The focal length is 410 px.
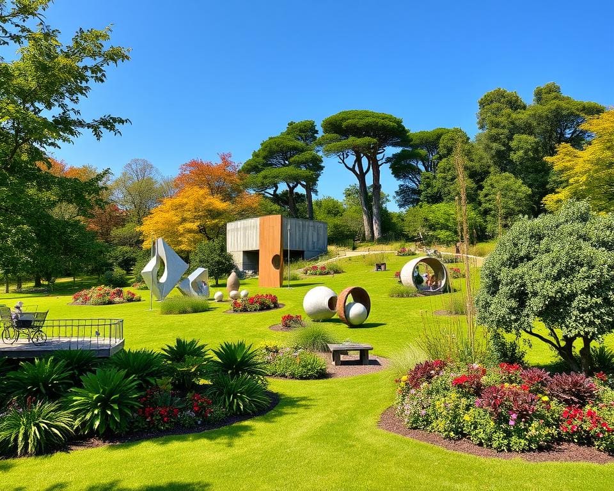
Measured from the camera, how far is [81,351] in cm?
756

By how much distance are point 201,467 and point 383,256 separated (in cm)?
2920

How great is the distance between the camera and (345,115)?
45125mm

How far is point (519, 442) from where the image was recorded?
500 centimetres

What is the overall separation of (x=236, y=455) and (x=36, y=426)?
2865mm

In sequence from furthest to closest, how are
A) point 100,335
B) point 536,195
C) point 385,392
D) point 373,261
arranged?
point 536,195 > point 373,261 > point 100,335 > point 385,392

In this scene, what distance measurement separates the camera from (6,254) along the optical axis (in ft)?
26.1

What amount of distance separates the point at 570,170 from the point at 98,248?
29.9 metres

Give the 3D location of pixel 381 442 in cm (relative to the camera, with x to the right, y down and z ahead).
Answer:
(99, 262, 542)

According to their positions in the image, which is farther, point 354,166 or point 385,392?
point 354,166

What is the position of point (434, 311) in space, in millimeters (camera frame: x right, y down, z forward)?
(4987, 2587, 15930)

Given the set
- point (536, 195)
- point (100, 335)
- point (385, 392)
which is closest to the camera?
point (385, 392)

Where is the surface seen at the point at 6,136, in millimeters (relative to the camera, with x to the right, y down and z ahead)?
(-6397, -2318, 8664)

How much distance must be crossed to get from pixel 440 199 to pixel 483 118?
1099 cm

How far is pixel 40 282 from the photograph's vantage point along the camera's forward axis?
39.5 m

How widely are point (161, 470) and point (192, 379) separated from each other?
2.73 m

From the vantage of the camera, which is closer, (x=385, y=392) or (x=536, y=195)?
(x=385, y=392)

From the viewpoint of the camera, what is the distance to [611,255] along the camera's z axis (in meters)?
5.53

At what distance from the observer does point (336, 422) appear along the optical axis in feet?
20.6

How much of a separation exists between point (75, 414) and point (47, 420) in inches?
14.7

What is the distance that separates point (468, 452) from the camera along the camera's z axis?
5.02 meters

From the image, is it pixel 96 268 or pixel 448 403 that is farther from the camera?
pixel 96 268

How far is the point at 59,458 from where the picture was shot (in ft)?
17.3
